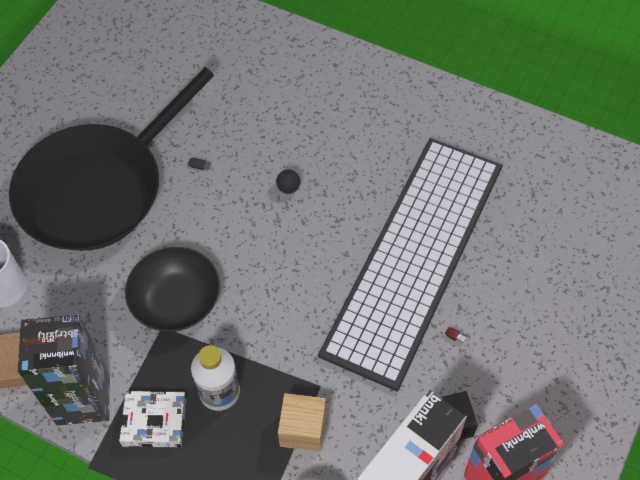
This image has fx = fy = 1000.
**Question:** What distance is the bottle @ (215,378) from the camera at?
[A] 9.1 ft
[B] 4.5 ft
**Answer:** B

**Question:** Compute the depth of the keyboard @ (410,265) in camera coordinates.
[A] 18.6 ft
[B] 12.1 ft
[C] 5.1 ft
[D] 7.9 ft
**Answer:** C

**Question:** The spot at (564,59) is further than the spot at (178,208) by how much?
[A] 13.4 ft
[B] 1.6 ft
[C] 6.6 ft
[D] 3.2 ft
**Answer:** D

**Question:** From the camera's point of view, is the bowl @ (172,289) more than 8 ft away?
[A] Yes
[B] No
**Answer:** B

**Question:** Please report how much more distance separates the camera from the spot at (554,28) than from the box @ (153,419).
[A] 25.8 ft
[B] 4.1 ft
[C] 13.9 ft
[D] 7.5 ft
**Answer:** B

